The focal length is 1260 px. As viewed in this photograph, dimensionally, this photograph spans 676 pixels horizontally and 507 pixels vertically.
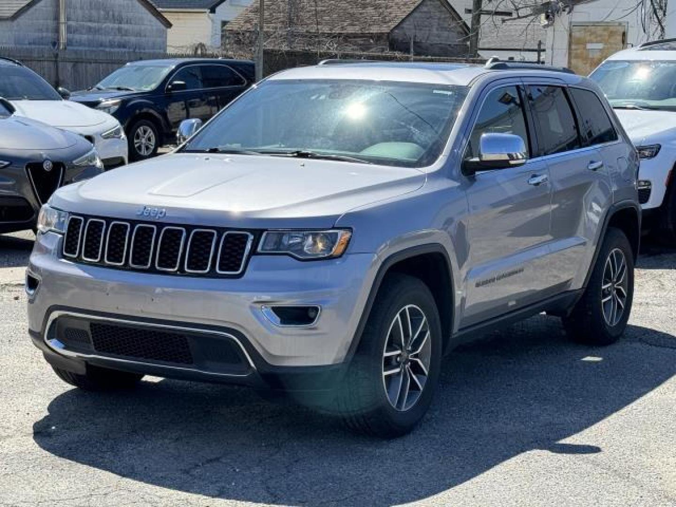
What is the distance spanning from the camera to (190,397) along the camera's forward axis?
6.54 metres

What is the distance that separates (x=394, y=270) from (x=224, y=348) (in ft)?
3.17

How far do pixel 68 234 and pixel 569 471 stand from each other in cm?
250

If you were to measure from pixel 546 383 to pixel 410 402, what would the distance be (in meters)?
1.45

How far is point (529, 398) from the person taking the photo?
6.79m

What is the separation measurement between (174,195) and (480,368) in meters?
2.58

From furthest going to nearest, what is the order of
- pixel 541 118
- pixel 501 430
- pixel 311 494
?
pixel 541 118, pixel 501 430, pixel 311 494

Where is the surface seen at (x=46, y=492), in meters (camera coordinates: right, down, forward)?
(-1.17, 0.96, 5.07)

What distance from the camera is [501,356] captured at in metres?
7.84

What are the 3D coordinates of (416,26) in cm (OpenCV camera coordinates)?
(280, -814, 4522)

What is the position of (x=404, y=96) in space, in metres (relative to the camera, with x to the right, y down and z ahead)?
(0.36, -0.84, 6.77)

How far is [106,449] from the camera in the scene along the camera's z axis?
563cm

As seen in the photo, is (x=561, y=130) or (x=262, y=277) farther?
(x=561, y=130)

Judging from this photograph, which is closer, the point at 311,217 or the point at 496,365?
the point at 311,217

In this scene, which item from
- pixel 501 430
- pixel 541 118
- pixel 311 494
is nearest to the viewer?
pixel 311 494

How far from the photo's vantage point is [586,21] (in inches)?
1118

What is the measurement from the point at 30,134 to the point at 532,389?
5.95 m

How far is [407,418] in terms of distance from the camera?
5.89 meters

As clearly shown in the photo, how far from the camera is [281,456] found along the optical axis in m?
5.60

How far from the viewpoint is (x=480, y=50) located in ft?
127

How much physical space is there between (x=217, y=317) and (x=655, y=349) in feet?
12.5

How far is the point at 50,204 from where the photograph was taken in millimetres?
6027

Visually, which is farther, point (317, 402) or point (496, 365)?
point (496, 365)
